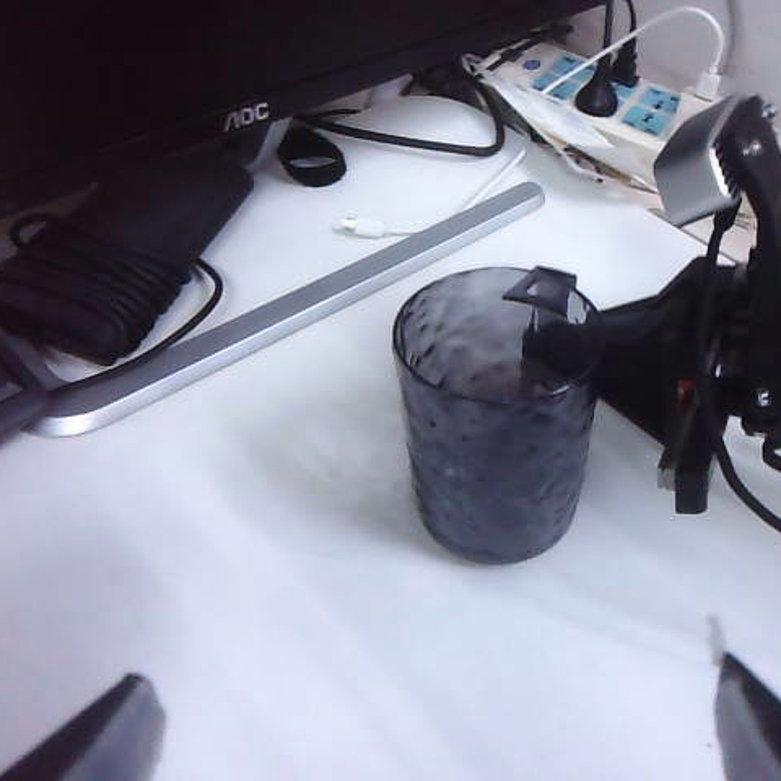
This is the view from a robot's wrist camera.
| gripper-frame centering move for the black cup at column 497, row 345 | Right 0.2 in, down 1.6 in. |
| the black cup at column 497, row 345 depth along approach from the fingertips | 7.4 in. |
